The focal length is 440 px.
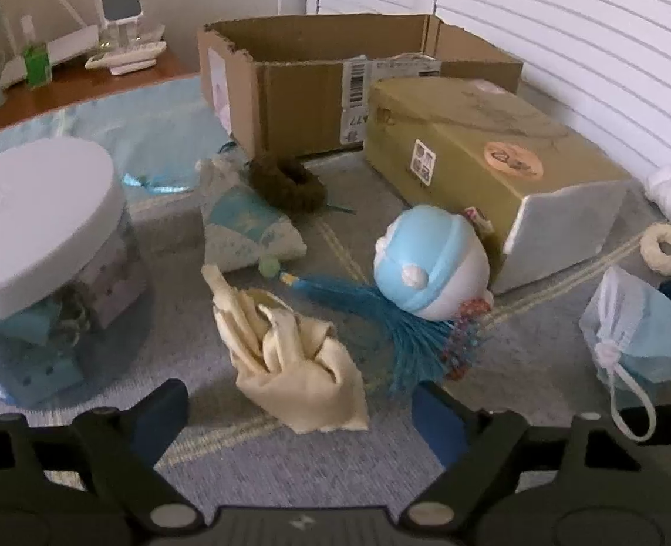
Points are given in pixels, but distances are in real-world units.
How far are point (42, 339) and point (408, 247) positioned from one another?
0.454ft

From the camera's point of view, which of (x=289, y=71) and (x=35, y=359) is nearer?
(x=35, y=359)

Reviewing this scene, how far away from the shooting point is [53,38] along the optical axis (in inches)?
25.76

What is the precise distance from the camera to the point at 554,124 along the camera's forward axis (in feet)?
0.728

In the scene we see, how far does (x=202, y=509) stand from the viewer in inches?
4.89

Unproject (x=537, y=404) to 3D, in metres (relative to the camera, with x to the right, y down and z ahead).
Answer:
(0.084, 0.053, 0.161)

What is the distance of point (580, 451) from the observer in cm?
7.3

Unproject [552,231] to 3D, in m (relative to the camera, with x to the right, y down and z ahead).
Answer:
(0.101, -0.020, 0.186)

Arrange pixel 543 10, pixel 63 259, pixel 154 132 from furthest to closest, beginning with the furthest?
pixel 543 10
pixel 154 132
pixel 63 259

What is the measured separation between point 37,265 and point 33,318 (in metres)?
0.022

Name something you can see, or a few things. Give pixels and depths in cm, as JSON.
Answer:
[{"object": "teal tassel", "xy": [384, 327], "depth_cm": 18.5}, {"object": "patterned pouch", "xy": [249, 233], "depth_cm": 19.7}, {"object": "crumpled cream cloth", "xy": [299, 359], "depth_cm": 14.2}, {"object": "blue-and-white plush", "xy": [431, 265], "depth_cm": 16.2}, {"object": "white-lidded jar", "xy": [14, 271], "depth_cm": 10.2}, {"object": "brown scrunchie", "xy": [287, 183], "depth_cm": 21.3}]

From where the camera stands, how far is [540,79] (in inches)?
16.02

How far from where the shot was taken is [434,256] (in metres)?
0.162

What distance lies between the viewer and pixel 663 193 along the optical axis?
27.1 cm

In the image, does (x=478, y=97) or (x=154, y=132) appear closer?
(x=478, y=97)

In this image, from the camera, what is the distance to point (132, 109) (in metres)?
0.334

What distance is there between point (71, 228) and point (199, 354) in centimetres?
7.5

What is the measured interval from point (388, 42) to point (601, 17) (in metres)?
0.219
